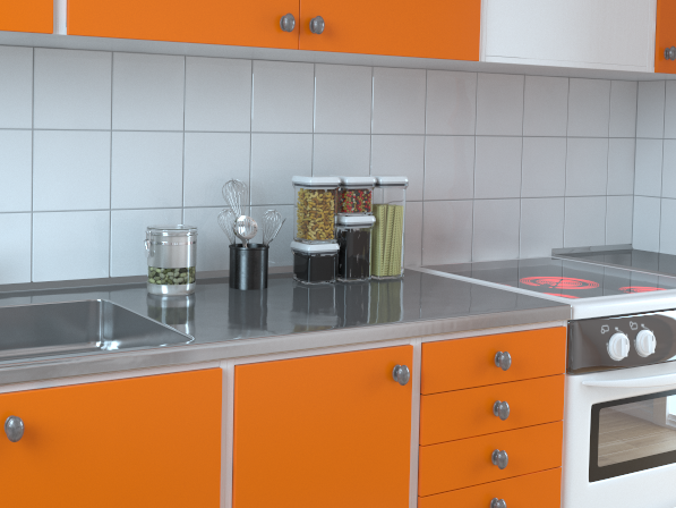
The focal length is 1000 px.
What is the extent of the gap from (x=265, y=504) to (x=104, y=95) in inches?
39.8

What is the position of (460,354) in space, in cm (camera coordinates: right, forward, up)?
(25, 210, -20)

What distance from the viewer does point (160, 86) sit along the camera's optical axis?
7.78ft

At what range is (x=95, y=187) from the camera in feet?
7.59

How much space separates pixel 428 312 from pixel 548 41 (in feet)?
2.90

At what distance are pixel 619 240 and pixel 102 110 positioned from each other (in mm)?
1815

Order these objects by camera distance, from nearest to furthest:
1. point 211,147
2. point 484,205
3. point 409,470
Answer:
point 409,470 → point 211,147 → point 484,205

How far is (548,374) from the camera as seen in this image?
7.38ft

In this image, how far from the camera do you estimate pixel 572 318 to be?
2279 mm

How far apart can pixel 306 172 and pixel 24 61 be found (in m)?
0.79

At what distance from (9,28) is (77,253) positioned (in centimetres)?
65

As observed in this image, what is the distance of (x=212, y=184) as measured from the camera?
248cm

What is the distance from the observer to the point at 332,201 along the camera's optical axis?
2.44 meters

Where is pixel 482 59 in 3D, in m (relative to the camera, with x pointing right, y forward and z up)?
(0.36, 2.47, 0.48)

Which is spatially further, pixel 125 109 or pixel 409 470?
pixel 125 109

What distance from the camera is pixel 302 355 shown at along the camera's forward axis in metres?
1.90

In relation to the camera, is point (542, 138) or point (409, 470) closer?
point (409, 470)

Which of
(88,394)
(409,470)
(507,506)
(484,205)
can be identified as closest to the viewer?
(88,394)

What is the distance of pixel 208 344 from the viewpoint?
69.9 inches

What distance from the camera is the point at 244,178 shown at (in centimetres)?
253

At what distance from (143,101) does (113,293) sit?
1.52 ft

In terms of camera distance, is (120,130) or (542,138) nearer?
(120,130)

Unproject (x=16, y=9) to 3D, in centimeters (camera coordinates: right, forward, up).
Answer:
(-60, 181, 45)
